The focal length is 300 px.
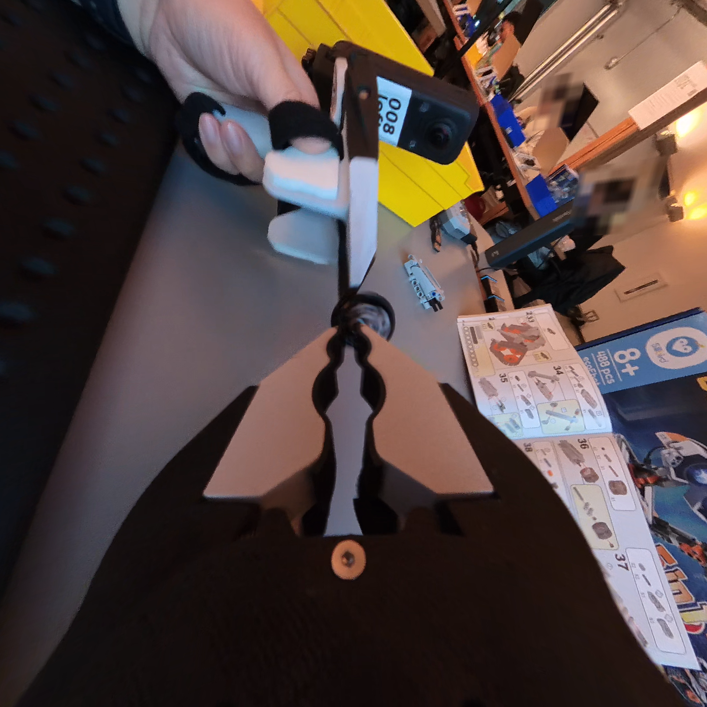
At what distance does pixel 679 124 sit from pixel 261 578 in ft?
23.045

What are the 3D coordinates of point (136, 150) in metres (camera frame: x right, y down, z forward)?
(-0.120, -0.113, 0.165)

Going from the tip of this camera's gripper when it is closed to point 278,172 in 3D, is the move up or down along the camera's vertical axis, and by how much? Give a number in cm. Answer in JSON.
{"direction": "up", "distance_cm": 7.8}

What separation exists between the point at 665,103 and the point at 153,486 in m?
4.017

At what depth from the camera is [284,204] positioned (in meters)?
0.197

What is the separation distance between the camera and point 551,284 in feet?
8.735

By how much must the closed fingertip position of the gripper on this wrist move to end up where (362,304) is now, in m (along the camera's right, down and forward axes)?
(0.006, -0.012, -0.001)

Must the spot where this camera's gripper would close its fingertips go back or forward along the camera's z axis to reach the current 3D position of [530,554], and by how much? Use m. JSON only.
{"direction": "back", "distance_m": 0.099}

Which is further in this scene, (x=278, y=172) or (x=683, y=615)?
(x=683, y=615)

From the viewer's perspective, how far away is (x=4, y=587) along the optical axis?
94mm

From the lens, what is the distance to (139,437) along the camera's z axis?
0.138 metres

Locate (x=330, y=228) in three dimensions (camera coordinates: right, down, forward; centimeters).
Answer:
(-1.5, -8.2, 19.4)

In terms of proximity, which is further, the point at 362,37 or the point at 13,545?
the point at 362,37

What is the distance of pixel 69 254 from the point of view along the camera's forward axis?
12.6 cm

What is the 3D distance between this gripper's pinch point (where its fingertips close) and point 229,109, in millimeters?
158

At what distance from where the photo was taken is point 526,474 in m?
0.068

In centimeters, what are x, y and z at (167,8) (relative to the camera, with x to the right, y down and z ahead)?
(-9.6, -17.8, 15.3)

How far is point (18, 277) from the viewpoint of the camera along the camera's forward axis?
113 mm

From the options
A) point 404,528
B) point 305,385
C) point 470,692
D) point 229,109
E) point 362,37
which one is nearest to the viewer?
point 470,692

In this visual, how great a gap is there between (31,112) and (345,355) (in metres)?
0.214

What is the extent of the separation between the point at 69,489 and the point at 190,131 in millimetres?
199

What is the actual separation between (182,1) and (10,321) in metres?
0.175

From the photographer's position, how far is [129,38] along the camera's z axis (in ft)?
0.570

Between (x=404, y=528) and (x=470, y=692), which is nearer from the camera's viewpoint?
(x=470, y=692)

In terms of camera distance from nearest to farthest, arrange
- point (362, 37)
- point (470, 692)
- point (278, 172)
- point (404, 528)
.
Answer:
point (470, 692)
point (404, 528)
point (278, 172)
point (362, 37)

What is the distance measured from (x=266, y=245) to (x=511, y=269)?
334.7cm

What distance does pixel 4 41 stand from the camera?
0.449ft
